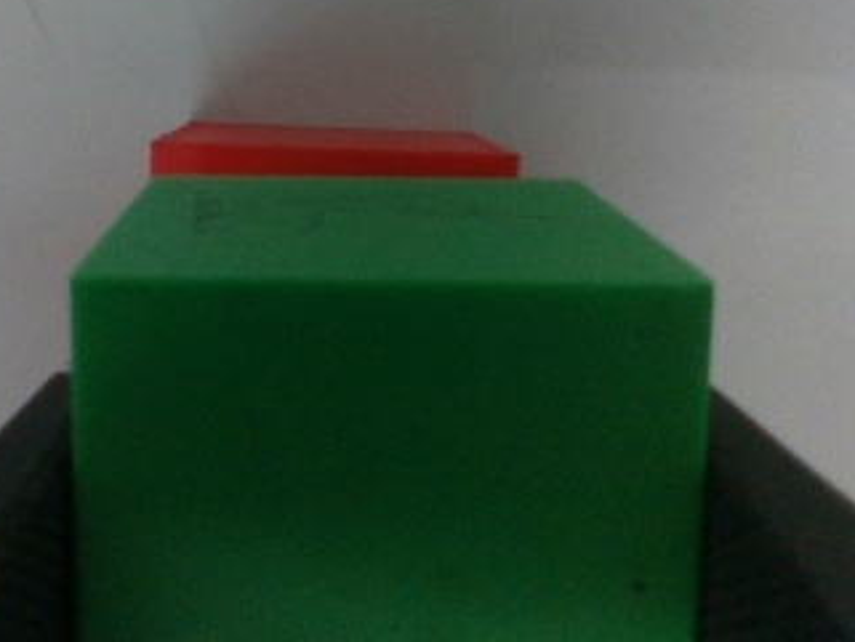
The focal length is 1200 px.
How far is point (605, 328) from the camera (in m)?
0.096
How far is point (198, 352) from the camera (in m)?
0.097
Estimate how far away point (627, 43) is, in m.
0.207
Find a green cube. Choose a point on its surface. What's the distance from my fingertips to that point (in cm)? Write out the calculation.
Where the fingertips would meet: at (360, 493), depth ≈ 11.9 cm
Green cube: at (390, 358), depth ≈ 9.6 cm
Ahead = object depth - fingertip depth = 9.6 - 11.9 = -2.3 cm
Right of the fingertips ≈ 0.1 cm
Down from the fingertips ≈ -1.7 cm
Straight-line distance = sqrt(ahead^2 + right^2 + down^2) = sqrt((-2.3)^2 + 0.1^2 + (-1.7)^2) = 2.9 cm
